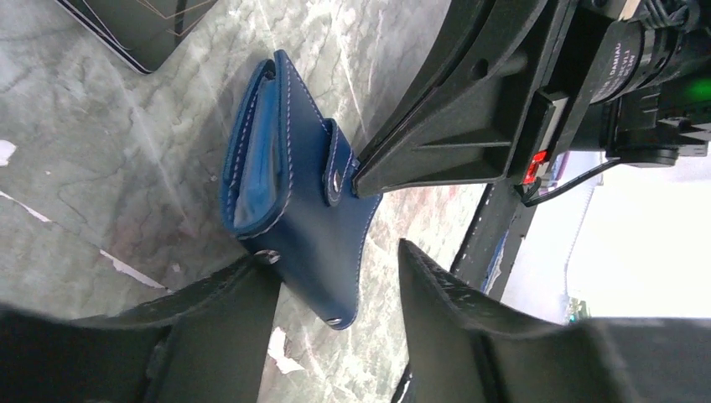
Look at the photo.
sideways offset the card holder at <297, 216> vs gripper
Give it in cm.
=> left by 1.4
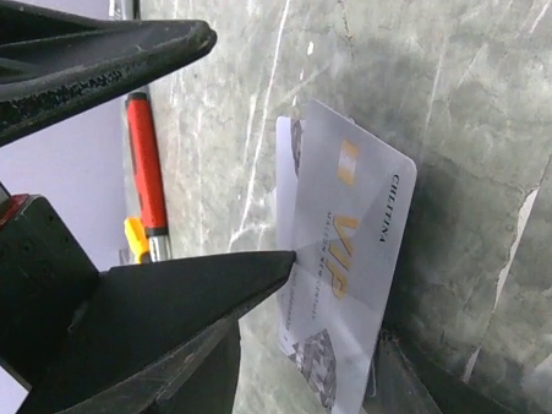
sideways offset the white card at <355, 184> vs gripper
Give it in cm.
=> right by 1.3
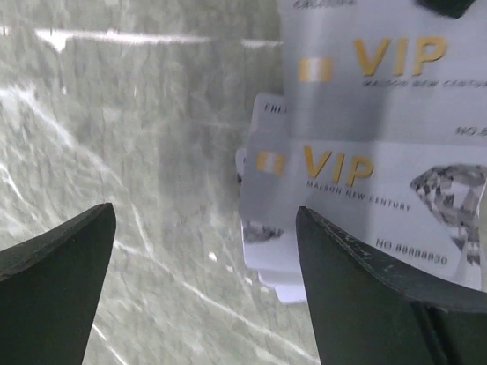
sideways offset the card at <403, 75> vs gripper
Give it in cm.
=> right by 6.6
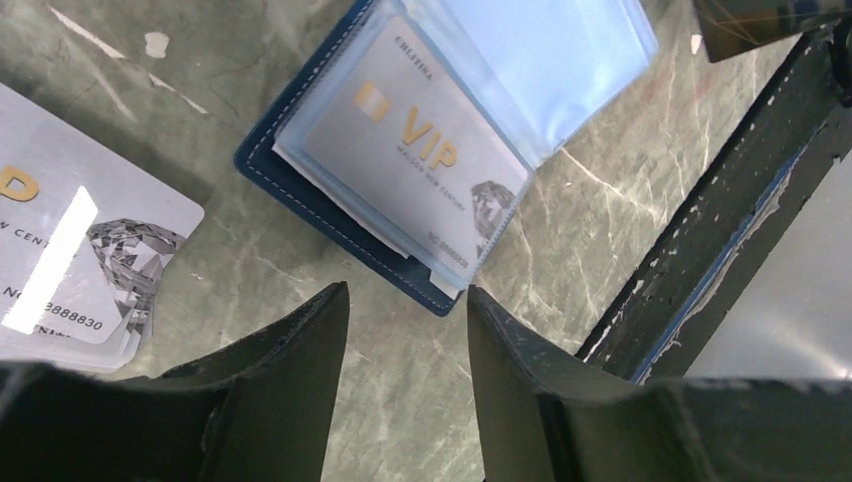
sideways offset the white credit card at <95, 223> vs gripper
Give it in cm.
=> left by 8.8
